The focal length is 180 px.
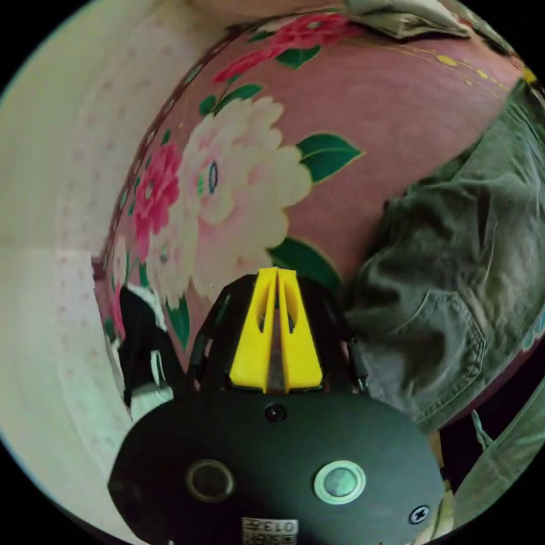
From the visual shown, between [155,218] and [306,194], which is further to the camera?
[155,218]

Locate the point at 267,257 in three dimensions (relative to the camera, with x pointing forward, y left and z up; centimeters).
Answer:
(43.8, 1.2, 3.7)

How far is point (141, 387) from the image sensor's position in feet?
2.058

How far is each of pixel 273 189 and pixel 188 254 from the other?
1.309ft

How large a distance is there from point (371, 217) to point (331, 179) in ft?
0.400

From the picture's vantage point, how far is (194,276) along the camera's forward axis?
606 mm

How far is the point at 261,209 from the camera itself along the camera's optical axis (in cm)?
45.2

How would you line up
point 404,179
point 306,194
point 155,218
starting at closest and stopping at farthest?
1. point 404,179
2. point 306,194
3. point 155,218

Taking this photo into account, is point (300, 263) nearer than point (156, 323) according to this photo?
Yes

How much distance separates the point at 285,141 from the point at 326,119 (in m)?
0.124

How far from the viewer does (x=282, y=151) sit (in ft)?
1.378

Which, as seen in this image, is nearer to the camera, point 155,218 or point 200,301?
point 200,301

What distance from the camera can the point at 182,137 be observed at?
2.474 ft

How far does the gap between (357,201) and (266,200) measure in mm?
226

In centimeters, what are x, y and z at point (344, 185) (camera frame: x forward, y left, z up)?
(33.6, -15.0, 18.3)

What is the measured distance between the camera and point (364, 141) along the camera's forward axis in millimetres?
306

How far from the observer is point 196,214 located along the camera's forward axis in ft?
2.014

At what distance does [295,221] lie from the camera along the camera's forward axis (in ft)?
1.308

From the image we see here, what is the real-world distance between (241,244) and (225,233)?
0.257ft

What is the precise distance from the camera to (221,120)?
1.895ft

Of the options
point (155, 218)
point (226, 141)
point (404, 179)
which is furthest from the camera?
point (155, 218)

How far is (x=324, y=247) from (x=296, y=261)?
2.71 inches

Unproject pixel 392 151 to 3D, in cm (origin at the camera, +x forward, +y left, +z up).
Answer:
(27.6, -24.6, 25.3)
